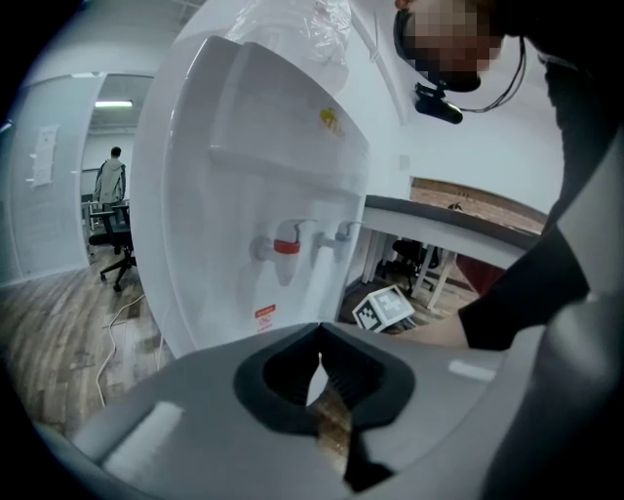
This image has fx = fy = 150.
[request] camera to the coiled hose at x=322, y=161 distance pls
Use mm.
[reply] I can't find the coiled hose in this picture.
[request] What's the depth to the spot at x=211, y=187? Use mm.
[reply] 84 mm or so.
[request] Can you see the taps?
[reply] yes
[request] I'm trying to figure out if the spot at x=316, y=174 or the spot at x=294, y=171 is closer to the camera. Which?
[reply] Should be the spot at x=294, y=171.
